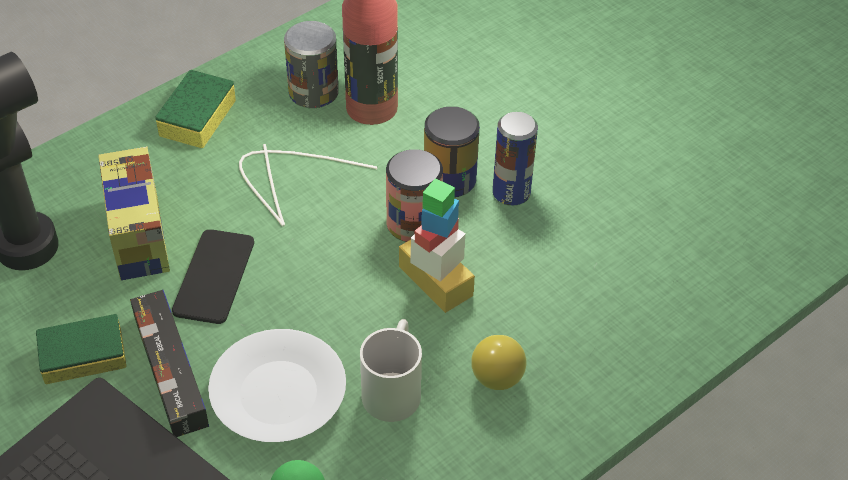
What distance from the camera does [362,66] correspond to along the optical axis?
181.3 centimetres

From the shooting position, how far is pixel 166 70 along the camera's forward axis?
10.361 ft

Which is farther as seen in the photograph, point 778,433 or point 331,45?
point 778,433

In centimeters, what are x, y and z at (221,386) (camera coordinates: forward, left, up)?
(157.3, 24.4, -17.6)

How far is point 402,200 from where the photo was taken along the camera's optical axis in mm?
1684

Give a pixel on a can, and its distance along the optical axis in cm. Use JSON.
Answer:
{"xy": [454, 145], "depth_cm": 172.1}

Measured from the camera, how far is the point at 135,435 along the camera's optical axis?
153.0cm

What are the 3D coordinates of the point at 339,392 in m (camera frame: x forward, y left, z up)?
(1.564, 0.101, -0.182)

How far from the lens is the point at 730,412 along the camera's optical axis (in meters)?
2.533

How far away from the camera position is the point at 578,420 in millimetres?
1566

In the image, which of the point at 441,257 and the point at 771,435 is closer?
the point at 441,257

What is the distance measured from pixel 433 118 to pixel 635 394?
1.493 feet

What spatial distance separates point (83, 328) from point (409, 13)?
2.501 feet

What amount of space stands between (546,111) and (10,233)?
0.772m

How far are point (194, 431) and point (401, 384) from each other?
25.6 cm

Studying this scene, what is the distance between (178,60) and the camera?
3182 millimetres

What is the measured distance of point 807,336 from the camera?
2.656m

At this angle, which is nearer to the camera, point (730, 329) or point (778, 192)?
point (730, 329)
